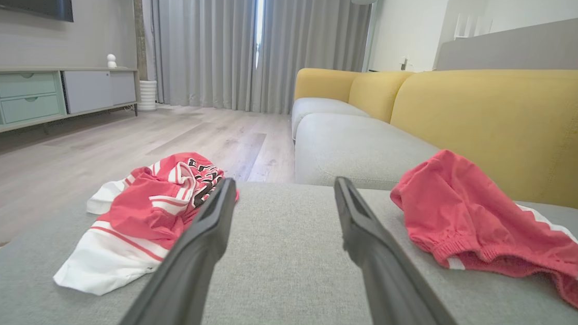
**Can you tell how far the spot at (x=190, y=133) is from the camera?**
225.8 cm or so.

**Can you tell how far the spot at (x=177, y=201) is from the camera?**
28.2 cm or so.

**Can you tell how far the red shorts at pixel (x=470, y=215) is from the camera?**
30.4 cm or so.

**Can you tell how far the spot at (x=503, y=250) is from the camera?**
28.0 cm or so.

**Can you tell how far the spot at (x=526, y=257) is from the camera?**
26.8 cm or so.

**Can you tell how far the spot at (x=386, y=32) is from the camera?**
279.3 cm or so.

